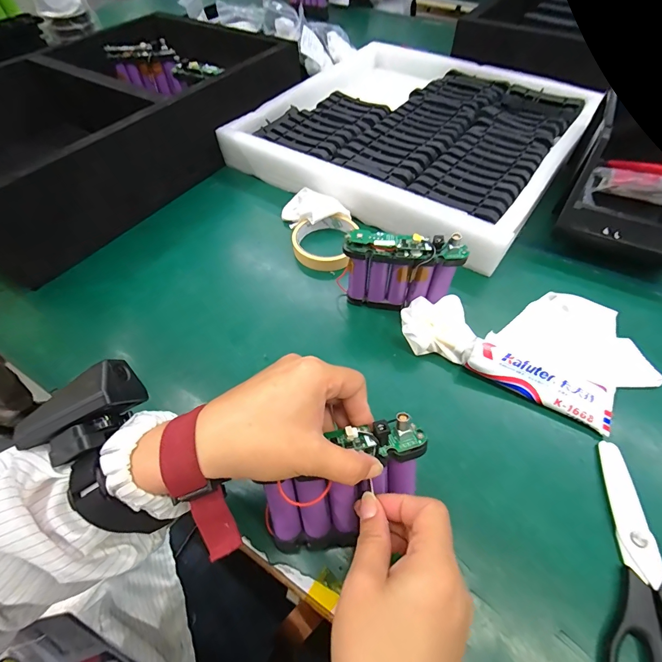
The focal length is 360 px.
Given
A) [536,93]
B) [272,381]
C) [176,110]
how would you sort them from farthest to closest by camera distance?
[536,93]
[176,110]
[272,381]

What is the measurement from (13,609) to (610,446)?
0.465 m

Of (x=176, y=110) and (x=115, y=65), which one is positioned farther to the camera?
(x=115, y=65)

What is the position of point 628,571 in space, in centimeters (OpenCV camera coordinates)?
(21.3, 17.2, 25.6)

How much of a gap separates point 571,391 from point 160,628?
1.505 feet

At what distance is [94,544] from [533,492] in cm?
31.3

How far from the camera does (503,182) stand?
46.6 centimetres

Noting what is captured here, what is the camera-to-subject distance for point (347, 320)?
422mm

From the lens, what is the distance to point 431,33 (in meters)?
1.063

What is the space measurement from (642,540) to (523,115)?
581mm

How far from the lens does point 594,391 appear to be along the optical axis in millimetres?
328

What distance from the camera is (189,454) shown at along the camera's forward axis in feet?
0.615

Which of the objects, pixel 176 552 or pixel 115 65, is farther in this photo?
pixel 115 65

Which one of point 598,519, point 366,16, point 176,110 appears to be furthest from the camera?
point 366,16

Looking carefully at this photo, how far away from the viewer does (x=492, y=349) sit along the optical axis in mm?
340

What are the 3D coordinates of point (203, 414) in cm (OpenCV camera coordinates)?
(-7.2, 4.7, 20.2)

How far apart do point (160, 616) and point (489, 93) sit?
0.864m

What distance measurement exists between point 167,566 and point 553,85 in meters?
0.917

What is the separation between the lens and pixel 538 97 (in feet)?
1.949

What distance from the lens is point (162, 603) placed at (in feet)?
1.222

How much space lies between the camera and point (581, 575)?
25.8 centimetres

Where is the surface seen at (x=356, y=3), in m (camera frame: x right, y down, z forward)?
(0.075, -0.968, 1.055)

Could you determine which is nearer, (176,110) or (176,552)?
(176,552)
